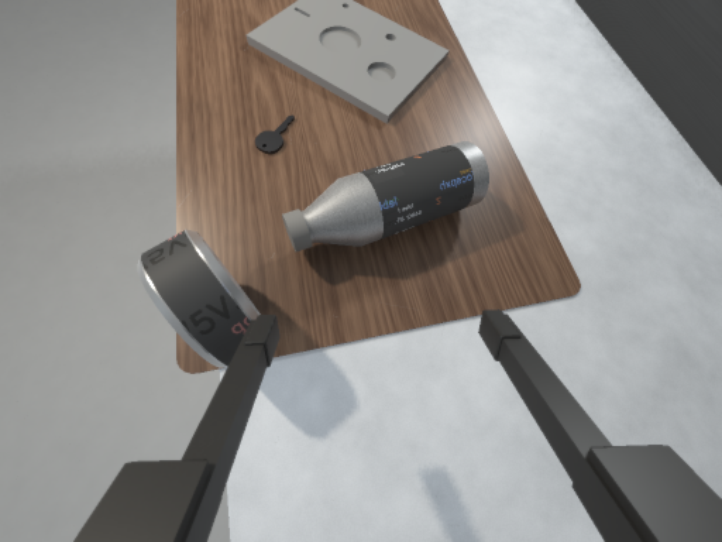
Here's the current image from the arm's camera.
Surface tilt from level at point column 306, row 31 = 0 deg
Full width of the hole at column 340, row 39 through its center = 49 millimetres
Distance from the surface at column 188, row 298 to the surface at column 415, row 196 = 162 millimetres
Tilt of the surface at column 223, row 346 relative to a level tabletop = 61 deg
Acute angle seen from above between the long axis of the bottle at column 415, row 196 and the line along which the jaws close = 23 deg
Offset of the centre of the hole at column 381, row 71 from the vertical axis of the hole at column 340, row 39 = 67 millimetres
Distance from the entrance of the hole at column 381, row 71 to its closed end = 5 millimetres
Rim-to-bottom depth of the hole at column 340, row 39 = 4 millimetres
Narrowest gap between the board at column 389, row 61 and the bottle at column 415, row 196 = 77 millimetres
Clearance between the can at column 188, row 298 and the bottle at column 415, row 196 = 47 millimetres
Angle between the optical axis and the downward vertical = 23 deg
